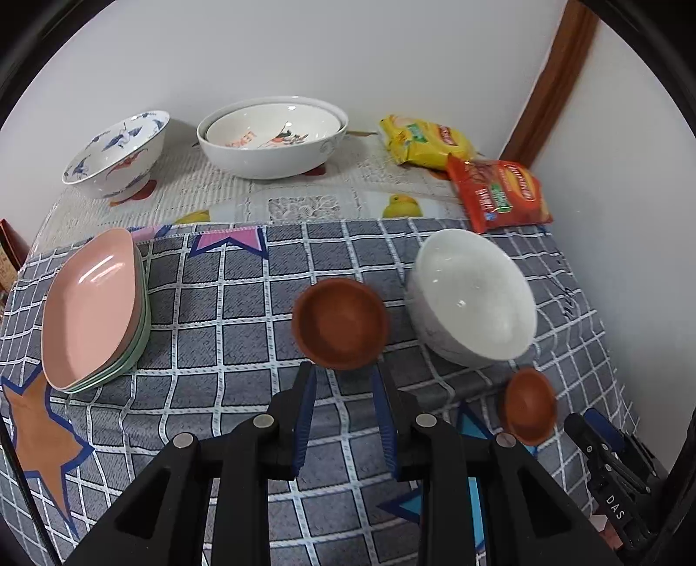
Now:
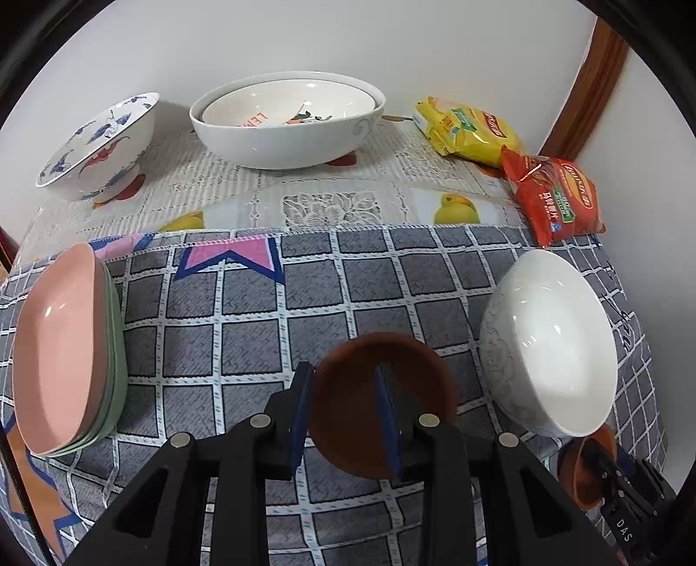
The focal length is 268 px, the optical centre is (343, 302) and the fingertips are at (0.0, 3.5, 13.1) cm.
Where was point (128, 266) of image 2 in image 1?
[150, 248]
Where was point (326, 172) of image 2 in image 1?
[301, 181]
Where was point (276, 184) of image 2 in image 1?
[263, 190]
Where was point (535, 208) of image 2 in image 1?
[472, 202]
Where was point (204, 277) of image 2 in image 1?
[210, 255]
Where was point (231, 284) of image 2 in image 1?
[230, 259]
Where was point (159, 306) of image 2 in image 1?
[177, 275]
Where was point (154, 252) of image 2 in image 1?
[172, 238]
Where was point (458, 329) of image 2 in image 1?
[395, 290]
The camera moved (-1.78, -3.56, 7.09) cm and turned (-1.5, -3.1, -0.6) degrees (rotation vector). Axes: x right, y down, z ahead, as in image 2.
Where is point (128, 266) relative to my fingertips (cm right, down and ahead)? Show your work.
Match in image 1: (150, 248)
Lens distortion: too large to triangulate
Depth: about 15.9 cm
Right of the camera: about -17.0 cm
Down from the camera: about -2.9 cm
From the fingertips = (right, down, depth) - fingertips = (-17.0, -2.9, 15.9) - (0.0, 3.5, 13.1) = (-17.0, -6.4, 2.8) cm
Between the fingers? no
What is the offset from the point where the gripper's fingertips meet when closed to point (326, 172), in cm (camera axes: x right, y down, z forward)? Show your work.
Match in image 1: (301, 181)
Lens distortion: small
With the camera's turn undone = (301, 181) rotated by (1.5, 3.1, 0.6) degrees = (317, 173)
Shift in x = 317 - 326 = -9 px, too small to triangulate
Depth: about 23.4 cm
Right of the camera: about -1.6 cm
Down from the camera: about -12.4 cm
From the fingertips = (right, down, depth) - fingertips = (-1.6, -12.4, 23.4) - (0.0, 3.5, 13.1) = (-1.6, -15.9, 10.3) cm
Between the fingers? no
